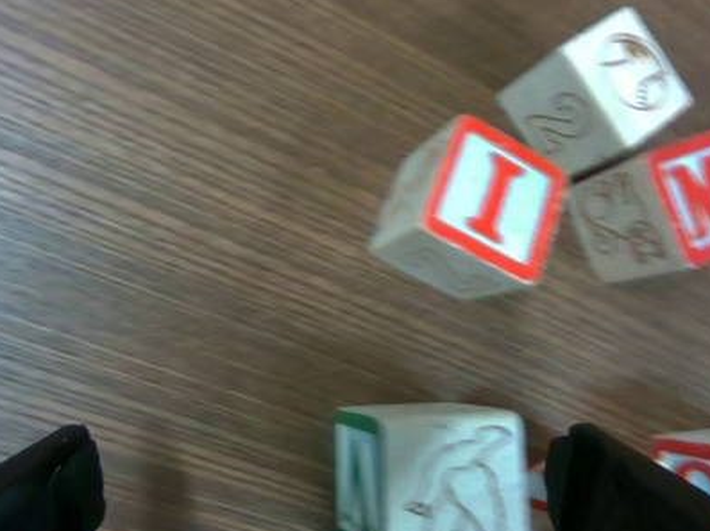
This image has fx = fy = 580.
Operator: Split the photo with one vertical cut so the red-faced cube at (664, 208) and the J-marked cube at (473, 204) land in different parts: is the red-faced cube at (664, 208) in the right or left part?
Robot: right
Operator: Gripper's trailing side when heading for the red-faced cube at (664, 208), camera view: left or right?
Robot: left
